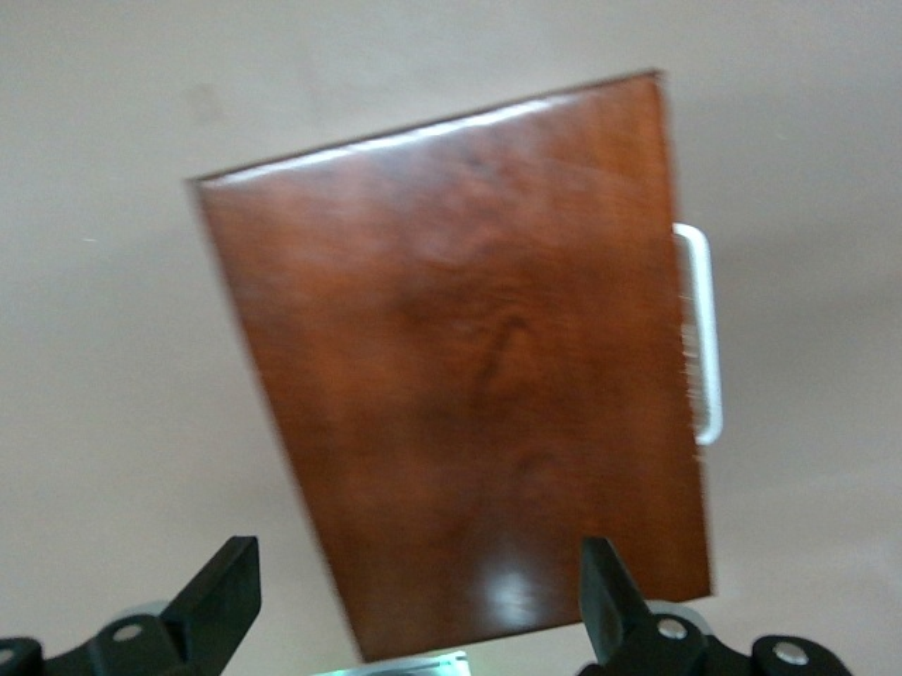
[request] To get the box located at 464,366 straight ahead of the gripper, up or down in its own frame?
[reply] Up.
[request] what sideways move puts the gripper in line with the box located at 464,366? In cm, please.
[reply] 1.5 centimeters right.
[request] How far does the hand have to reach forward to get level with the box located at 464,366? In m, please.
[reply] 0.162 meters.
